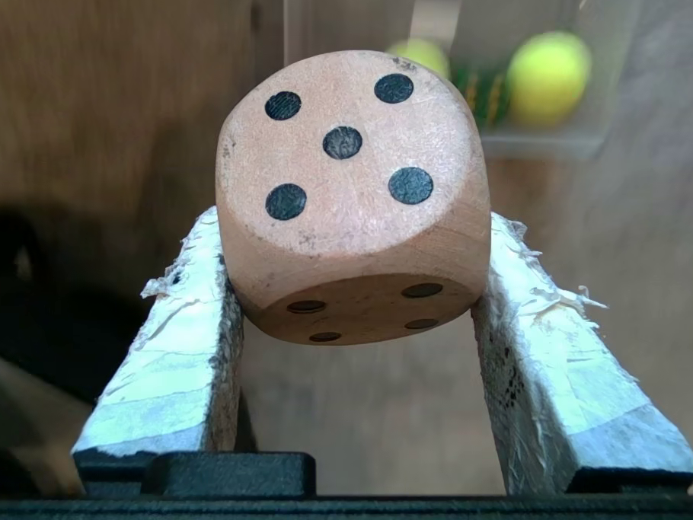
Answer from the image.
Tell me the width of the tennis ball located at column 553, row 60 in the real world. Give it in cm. 6.5
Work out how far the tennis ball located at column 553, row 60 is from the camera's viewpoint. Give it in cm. 41.7
